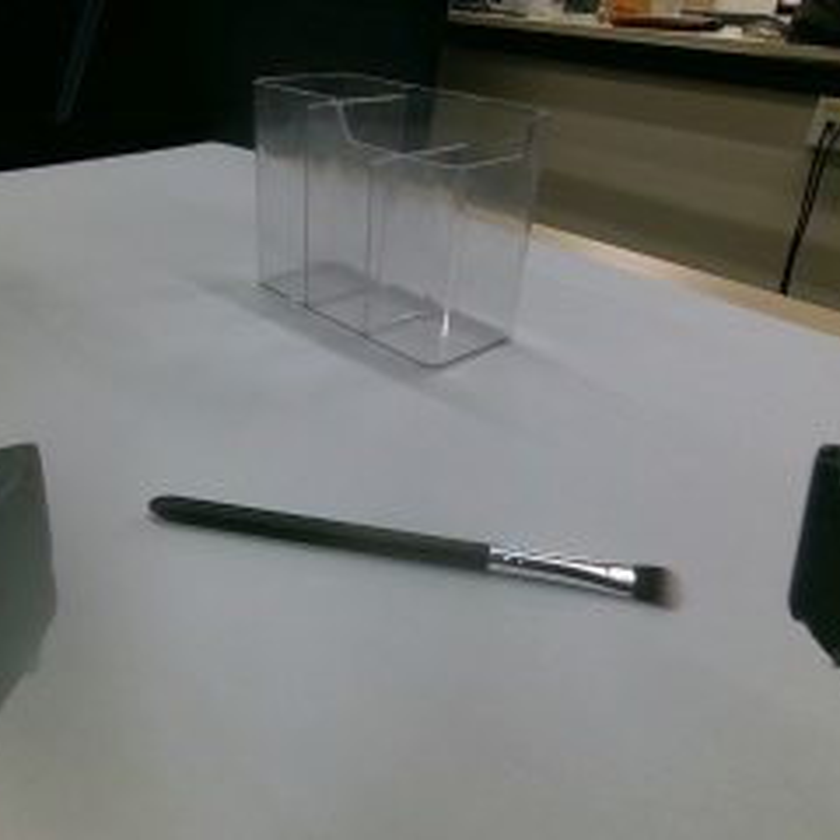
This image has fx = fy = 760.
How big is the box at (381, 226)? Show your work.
Real size ≈ 12.0 cm
Edges: (364, 333), (405, 84)
Apparent size = √((405 - 364)² + (333 - 84)²) = 252 px
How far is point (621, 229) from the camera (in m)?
1.533
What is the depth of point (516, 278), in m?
0.331
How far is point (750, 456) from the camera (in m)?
0.272
